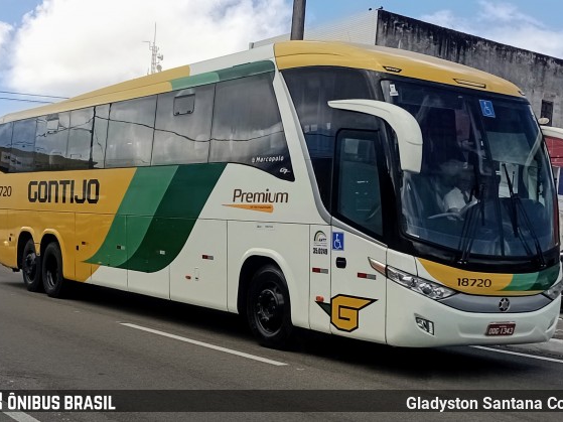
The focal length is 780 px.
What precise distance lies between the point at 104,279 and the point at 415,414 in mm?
8091

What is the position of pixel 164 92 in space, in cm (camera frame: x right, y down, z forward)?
(-185, -188, 1233)

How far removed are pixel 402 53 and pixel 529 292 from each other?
3.20m

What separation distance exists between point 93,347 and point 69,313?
3637 mm

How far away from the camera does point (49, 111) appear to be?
16444 millimetres

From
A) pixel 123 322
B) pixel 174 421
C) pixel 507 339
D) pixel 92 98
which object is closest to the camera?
pixel 174 421

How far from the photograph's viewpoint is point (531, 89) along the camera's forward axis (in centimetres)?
3741

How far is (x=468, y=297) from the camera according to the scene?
8.08 m

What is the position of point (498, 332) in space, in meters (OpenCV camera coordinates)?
(2.29, 1.29, 8.21)

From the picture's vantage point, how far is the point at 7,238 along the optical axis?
17.5 m

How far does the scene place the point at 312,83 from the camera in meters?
9.38

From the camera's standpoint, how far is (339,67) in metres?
9.04

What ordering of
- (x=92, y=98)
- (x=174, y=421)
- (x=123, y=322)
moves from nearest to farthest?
1. (x=174, y=421)
2. (x=123, y=322)
3. (x=92, y=98)

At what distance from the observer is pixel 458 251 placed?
8.08 m

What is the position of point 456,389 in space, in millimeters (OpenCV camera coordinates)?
(1799, 1830, 7980)

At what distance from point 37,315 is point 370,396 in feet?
22.9

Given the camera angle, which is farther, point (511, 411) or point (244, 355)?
point (244, 355)

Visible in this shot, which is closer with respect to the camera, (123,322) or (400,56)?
(400,56)

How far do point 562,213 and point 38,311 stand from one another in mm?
22011

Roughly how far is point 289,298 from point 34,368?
3.05m

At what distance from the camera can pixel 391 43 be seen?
102 ft

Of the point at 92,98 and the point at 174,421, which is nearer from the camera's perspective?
the point at 174,421

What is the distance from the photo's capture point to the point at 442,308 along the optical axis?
7.97m
